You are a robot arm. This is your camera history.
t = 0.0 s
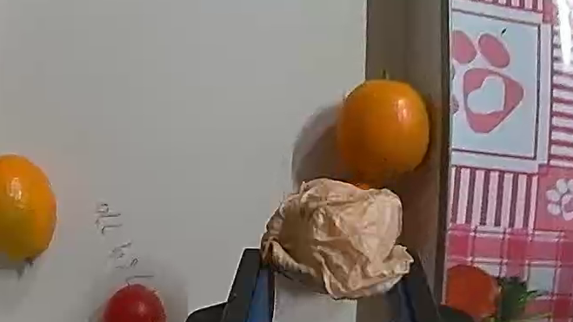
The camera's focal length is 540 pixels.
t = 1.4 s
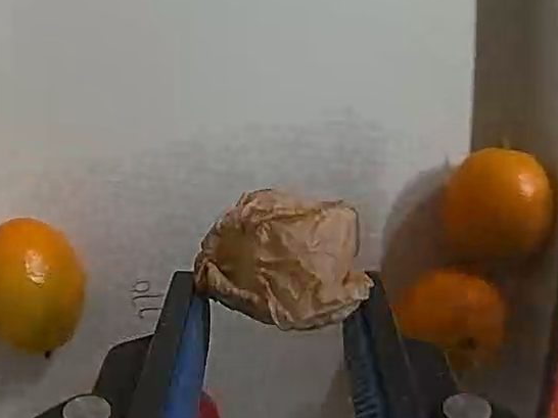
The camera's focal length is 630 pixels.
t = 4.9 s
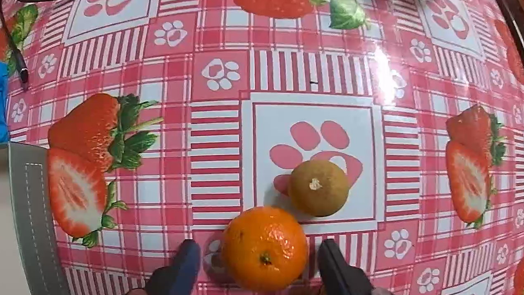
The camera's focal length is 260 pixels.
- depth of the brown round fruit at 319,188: 4.1 inches
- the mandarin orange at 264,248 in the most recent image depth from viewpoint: 3.8 inches
